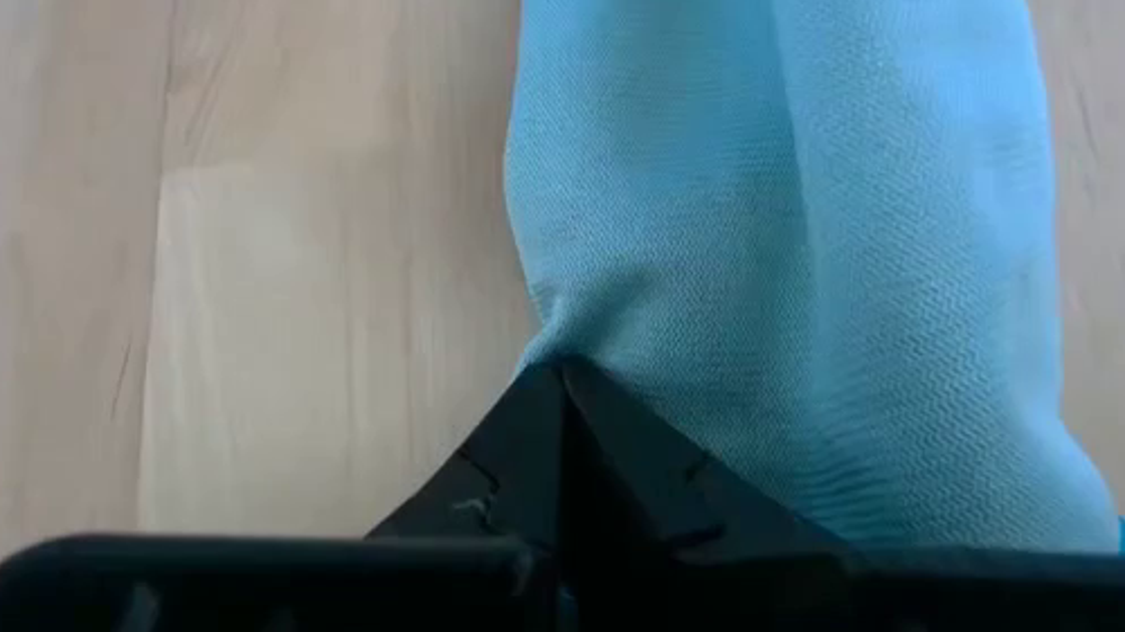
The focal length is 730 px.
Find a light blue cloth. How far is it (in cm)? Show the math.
Position in the image: (781, 178)
Endpoints: (509, 200), (1051, 200)
Size in the image = 1051 − 509 = 542 px
Physical size ≈ 7.5 cm
Distance = focal length × physical size ÷ size in the image = 730 × 7.5 ÷ 542 = 10.1 cm
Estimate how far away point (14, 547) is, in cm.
11.8
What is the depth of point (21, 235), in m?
0.132
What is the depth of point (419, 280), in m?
0.121
